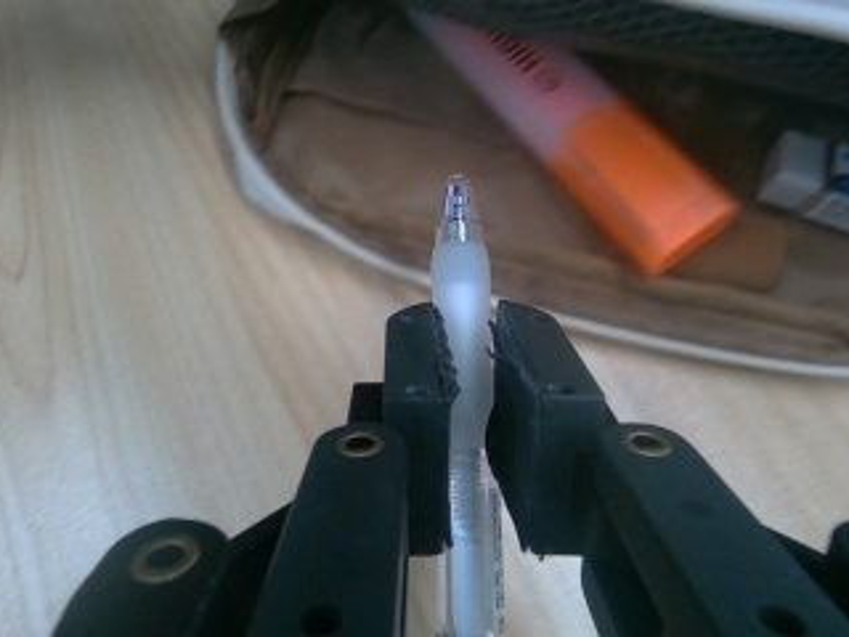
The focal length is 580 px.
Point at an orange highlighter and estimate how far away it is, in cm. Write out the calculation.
Pixel: (646, 192)
Edge pixels: (533, 153), (607, 85)
Size in the image = √((607 - 533)² + (153 - 85)²) = 100 px
True size ≈ 2.4 cm
Distance = focal length · true size / size in the image = 580 · 2.4 / 100 = 13.9 cm
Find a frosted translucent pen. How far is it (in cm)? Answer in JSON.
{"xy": [481, 564], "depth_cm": 8.4}
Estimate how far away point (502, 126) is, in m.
0.17
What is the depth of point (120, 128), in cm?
18.3
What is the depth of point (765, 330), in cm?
14.0
